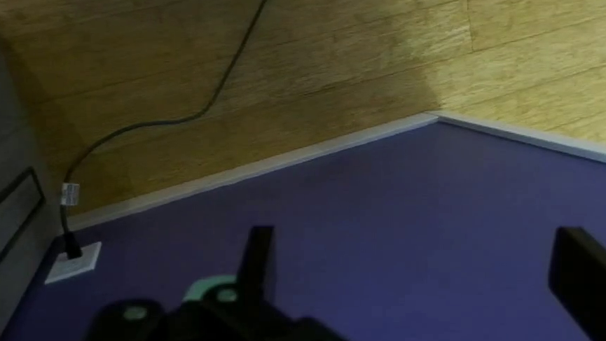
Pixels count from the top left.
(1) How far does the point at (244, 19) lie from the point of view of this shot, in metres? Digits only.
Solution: 1.247
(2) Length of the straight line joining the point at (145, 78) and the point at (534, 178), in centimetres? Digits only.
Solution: 87.1
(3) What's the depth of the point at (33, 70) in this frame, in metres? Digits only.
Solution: 1.155
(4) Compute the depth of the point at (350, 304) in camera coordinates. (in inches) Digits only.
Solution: 23.0
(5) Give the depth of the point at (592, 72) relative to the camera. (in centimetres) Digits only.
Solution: 154.1
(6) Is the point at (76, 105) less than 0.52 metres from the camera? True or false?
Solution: false
